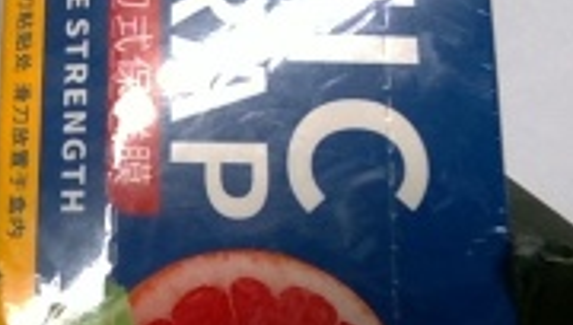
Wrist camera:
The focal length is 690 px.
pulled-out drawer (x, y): Not visible.
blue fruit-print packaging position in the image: (253, 192)
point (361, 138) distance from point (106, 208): 0.029 m.
